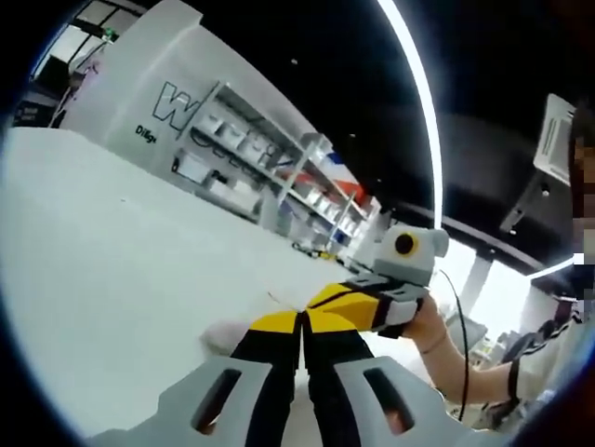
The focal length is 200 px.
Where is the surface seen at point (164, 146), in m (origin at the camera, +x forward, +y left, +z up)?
(1.207, 1.088, 0.612)

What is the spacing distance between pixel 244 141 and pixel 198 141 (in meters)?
0.687

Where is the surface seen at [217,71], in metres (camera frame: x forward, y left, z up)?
(2.027, 1.211, 2.197)

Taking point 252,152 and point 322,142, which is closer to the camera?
point 252,152

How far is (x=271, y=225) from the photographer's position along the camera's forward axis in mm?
2058

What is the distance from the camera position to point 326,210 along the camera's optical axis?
3577 mm

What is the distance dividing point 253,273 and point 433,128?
2477 mm

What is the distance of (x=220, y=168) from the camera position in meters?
2.690

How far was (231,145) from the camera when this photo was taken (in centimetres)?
211.8

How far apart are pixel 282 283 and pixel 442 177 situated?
3.308 meters

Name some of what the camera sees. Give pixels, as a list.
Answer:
- white bench [112, 241]

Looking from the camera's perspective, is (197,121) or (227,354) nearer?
(227,354)

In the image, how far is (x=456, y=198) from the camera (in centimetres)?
316.4

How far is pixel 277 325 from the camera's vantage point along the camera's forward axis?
0.092m

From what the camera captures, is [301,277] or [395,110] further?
[395,110]

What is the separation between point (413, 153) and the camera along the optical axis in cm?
289.5

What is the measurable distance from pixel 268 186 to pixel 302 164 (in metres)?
0.791

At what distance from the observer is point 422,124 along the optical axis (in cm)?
219.5
